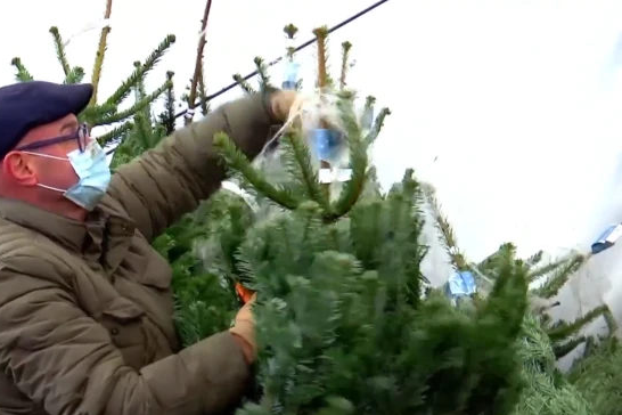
**Question:** Find the real distance, not the image one, between the blue surgical mask seen at [86, 176] and the navy beret seen at [13, 120].
**Answer:** Best guess: 0.18 metres.

**Question:** Checking: how far is the jacket collar seen at [73, 232] from point [283, 387]?
**Answer:** Just about 0.59 metres.

**Question:** What distance is the eyeglasses from the camera at?
**Answer:** 2.30 metres.

**Question:** Can you tell how far the blue surgical mask is from the camera?
**Answer:** Its depth is about 2.31 metres.

**Question:** Kindly provide the distance between the eyeglasses seen at [55, 140] and point [272, 259].
**Answer:** About 0.64 metres, straight-line.

